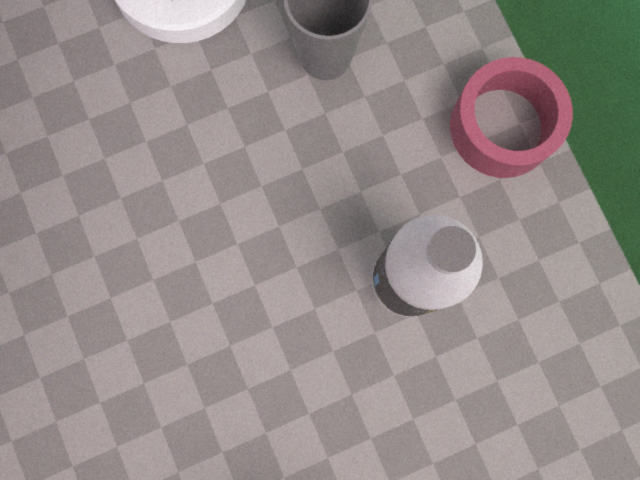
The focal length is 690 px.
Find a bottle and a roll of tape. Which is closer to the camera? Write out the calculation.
Bottle: pixel (427, 267), depth ≈ 46.4 cm
Roll of tape: pixel (522, 84), depth ≈ 65.2 cm
Depths: 46.4 < 65.2
Answer: bottle
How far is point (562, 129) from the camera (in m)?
0.618
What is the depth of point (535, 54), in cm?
104.6
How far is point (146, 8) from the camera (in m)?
0.646
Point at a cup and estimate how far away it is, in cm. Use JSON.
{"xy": [327, 21], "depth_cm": 65.8}
